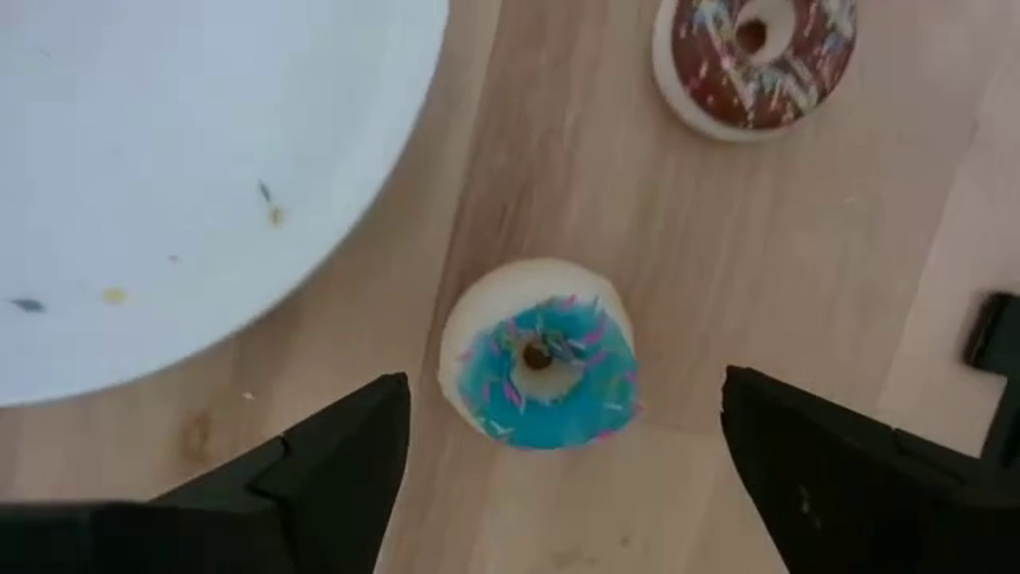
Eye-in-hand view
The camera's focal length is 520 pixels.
### Give the horizontal direction the white plate located at x=179, y=101 has to move in to be centred in the image. Answer in JSON.
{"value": "right"}

### Is the white plate located at x=179, y=101 to the right of the small whitish donut located at x=536, y=353 or to the left of it, in the image? Answer in JSON.
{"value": "left"}

### width of the small blue donut located at x=571, y=326 more than 20 mm? Answer in JSON.
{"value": true}

